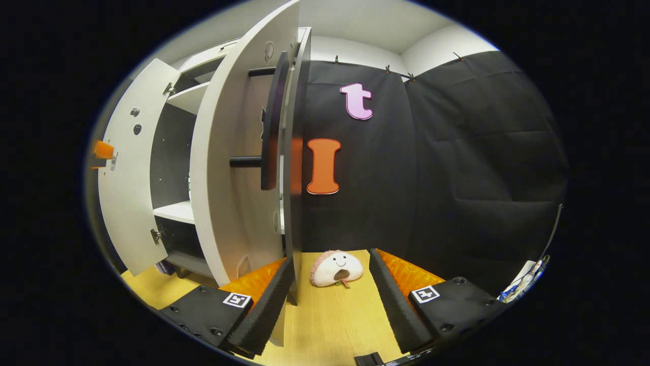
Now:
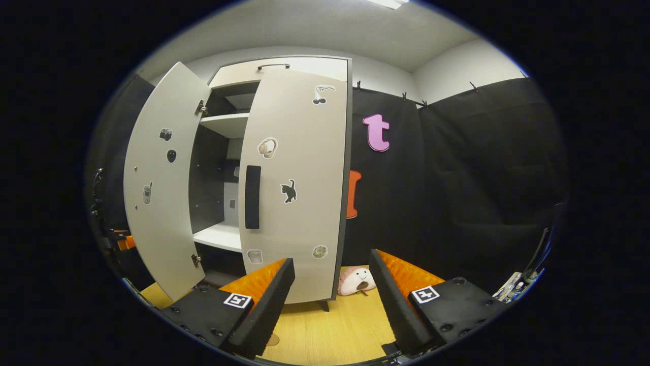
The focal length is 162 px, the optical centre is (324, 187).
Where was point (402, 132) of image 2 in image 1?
[387, 101]
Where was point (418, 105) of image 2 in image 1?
[404, 78]
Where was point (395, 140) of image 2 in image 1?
[380, 109]
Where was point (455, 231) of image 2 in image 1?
[457, 210]
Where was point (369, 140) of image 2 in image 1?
[348, 108]
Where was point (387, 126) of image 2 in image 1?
[368, 95]
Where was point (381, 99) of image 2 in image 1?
[361, 71]
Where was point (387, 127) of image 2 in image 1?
[368, 96]
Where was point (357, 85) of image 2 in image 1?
[335, 59]
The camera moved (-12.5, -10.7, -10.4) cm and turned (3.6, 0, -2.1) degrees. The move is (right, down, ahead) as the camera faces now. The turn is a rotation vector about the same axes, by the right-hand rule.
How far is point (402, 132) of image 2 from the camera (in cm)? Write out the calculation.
Same point in image 1: (387, 101)
Lens distortion: too large to triangulate
Depth ≈ 94.3 cm
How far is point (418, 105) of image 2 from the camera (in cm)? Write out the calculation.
Same point in image 1: (404, 78)
Lens distortion: too large to triangulate
Depth ≈ 99.6 cm
